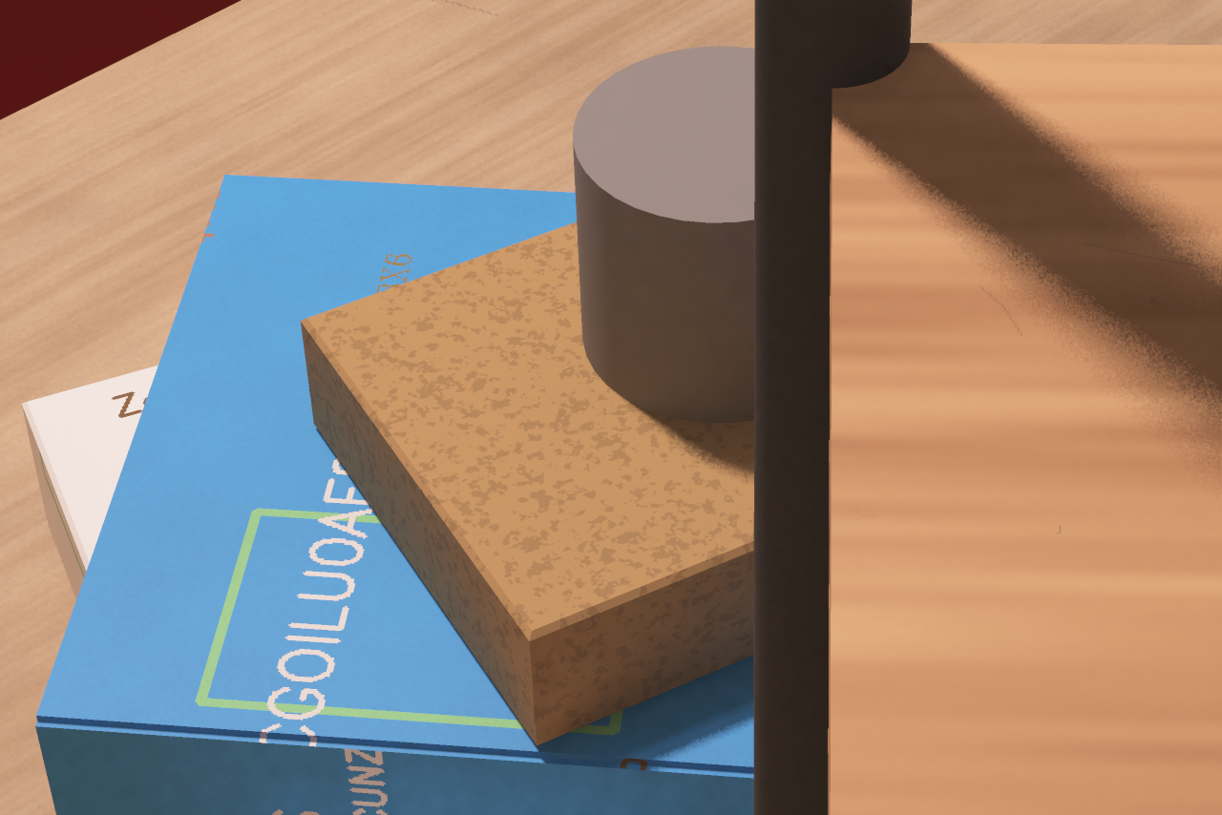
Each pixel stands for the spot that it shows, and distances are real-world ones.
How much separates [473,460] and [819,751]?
12.2 centimetres

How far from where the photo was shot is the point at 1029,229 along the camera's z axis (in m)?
0.22

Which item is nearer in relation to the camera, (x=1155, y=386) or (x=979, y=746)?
(x=979, y=746)

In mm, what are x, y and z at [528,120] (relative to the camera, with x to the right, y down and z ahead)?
(-16, -55, 577)

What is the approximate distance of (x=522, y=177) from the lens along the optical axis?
0.56m

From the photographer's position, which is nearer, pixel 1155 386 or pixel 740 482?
pixel 1155 386

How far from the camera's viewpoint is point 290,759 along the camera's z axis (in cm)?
39.7

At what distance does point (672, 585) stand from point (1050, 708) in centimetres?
19.9

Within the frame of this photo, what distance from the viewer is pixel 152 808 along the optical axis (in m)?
0.41

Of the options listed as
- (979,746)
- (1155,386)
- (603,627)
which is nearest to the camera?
(979,746)

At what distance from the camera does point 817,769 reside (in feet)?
0.95

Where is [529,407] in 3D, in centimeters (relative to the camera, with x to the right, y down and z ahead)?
(-1.1, 0.0, 40.9)

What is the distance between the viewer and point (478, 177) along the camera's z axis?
1.851 ft

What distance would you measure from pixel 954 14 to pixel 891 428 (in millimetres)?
402

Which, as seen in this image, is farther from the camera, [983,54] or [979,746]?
[983,54]

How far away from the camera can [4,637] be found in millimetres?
480

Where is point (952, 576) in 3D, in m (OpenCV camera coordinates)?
(0.022, 0.011, 0.197)

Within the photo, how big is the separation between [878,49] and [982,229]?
0.02 metres

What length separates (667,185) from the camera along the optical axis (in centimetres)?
38.9

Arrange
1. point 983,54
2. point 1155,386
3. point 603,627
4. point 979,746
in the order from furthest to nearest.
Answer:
point 603,627 → point 983,54 → point 1155,386 → point 979,746

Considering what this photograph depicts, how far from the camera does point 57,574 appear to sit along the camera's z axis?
0.49 metres

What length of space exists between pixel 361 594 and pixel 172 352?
6.0cm
